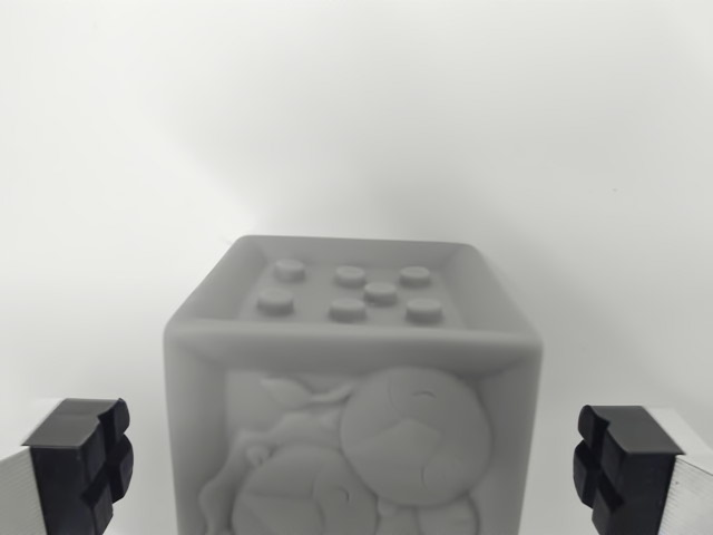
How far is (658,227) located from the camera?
5.07 inches

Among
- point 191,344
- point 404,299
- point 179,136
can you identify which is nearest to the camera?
point 191,344

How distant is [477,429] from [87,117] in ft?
0.334

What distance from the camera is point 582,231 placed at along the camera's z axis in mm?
129

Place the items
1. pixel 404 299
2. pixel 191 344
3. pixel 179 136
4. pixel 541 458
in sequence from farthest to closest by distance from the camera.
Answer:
pixel 541 458 → pixel 179 136 → pixel 404 299 → pixel 191 344

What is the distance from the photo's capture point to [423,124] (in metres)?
0.122

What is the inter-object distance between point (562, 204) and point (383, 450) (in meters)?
0.072

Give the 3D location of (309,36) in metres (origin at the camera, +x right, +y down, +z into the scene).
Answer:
(-0.012, -0.048, 0.117)

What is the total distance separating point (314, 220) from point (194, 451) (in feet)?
0.192

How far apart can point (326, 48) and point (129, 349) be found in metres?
0.084

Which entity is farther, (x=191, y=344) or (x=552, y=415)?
(x=552, y=415)

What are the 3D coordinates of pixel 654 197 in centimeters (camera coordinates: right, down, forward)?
(6.5, -1.6, 12.7)

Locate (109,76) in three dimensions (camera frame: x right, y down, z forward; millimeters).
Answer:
(-54, -40, 119)

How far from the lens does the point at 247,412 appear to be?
3.37 inches

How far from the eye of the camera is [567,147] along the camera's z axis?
0.406ft

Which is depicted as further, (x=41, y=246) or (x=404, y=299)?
(x=41, y=246)

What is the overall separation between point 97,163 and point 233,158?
0.097ft

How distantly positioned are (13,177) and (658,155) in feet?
0.464

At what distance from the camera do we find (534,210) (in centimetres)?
12.7

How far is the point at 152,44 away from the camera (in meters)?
0.117

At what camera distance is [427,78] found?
0.392ft

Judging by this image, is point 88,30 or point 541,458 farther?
point 541,458

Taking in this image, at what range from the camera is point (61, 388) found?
13.9 cm
